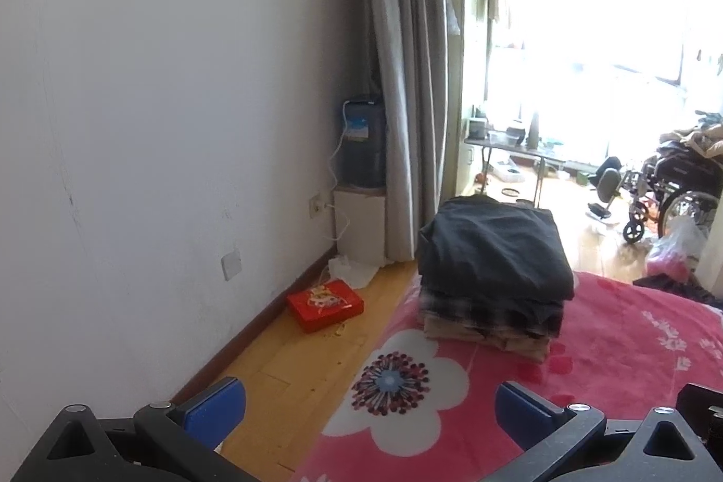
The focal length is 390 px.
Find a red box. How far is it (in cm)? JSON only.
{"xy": [324, 305], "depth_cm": 147.7}
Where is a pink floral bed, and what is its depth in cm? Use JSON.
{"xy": [629, 354], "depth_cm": 61.5}
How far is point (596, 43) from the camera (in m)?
2.318
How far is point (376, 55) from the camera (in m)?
1.430
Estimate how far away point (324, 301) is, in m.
1.493
